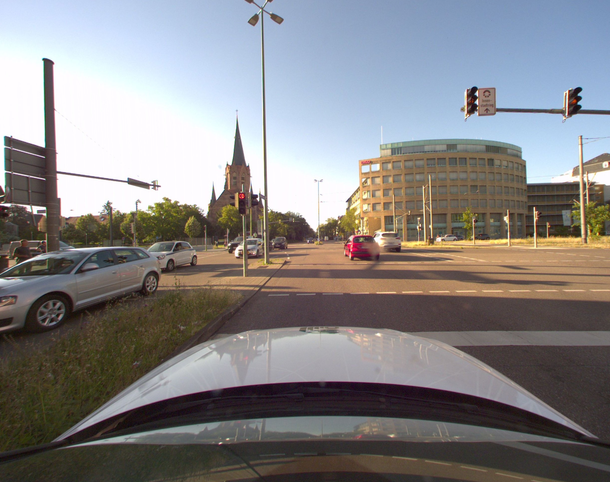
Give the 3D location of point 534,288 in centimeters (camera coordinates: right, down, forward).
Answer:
(616, 126, 624)

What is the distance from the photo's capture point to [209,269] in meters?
12.6

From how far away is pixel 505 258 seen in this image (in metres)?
13.0

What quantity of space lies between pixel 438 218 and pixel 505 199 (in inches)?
772

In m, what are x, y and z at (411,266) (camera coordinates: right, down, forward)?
(4.93, 1.15, 10.93)

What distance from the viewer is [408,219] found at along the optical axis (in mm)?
66116

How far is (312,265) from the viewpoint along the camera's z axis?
40.3ft

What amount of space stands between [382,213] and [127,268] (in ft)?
204

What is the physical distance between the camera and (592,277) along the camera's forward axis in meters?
7.46

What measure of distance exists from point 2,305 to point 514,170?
8732 cm

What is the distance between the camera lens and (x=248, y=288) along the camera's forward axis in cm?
714

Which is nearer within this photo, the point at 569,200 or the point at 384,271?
the point at 384,271

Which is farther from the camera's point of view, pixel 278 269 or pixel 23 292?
pixel 278 269

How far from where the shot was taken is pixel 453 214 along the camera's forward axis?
196 ft

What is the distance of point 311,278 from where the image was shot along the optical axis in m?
8.55

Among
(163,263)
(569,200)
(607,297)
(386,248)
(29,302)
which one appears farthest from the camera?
(569,200)

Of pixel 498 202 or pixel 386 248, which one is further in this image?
pixel 498 202

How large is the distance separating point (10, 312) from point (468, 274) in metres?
11.5

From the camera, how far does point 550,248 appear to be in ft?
60.8

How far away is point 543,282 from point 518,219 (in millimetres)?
76330

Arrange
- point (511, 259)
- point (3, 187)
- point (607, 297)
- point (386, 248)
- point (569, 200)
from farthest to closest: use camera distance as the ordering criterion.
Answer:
1. point (569, 200)
2. point (386, 248)
3. point (511, 259)
4. point (3, 187)
5. point (607, 297)

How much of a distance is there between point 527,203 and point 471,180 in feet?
80.7

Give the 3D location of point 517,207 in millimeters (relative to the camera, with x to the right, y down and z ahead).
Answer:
(58372, -8917, 63253)
